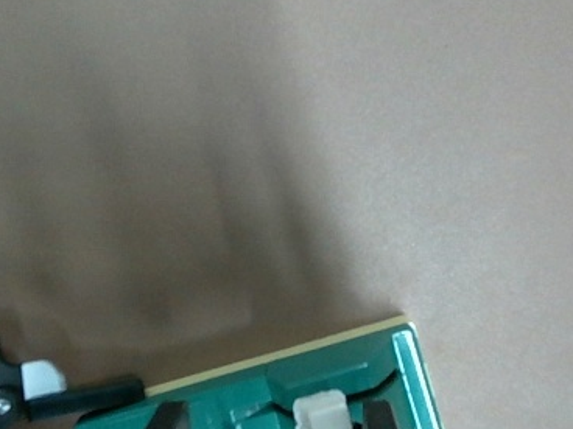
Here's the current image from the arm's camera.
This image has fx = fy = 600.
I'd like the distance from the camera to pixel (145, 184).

22.8 cm

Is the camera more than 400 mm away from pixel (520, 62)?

no

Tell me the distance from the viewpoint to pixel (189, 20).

22.7 cm

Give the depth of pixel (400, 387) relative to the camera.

19.2 cm

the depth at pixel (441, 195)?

22.5 cm

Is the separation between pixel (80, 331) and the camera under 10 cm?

no

